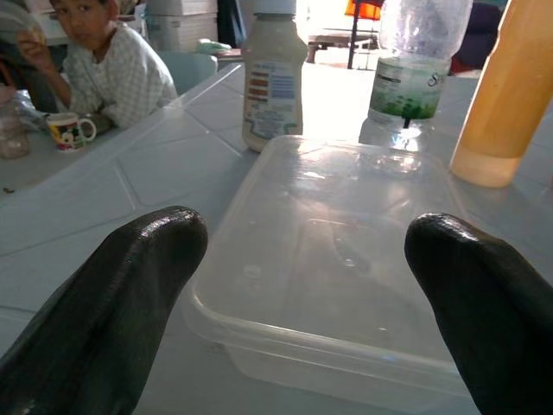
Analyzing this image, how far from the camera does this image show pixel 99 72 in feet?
3.541

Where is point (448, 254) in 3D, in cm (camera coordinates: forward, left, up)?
(8.3, -4.0, -1.1)

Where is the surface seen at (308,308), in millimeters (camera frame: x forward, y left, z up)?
(179, -15, -51)

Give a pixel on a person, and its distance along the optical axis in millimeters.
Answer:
(111,69), 1077 millimeters

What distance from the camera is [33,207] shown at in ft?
0.800

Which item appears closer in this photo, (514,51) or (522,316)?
(522,316)

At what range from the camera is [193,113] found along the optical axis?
450 mm

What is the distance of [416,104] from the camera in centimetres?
29.0

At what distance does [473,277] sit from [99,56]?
49.46 inches

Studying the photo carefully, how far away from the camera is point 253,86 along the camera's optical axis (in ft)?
1.028

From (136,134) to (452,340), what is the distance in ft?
1.211

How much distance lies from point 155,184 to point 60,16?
96.7cm

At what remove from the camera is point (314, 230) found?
235 millimetres

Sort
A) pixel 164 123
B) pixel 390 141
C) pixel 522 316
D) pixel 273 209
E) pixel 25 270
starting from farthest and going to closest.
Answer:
pixel 164 123 > pixel 390 141 > pixel 273 209 > pixel 25 270 > pixel 522 316

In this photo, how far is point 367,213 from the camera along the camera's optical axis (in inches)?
10.01

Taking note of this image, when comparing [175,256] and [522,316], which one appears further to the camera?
[175,256]

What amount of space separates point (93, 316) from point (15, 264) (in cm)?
18.3

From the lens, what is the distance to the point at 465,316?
2.98 inches

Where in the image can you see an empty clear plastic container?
(345,252)
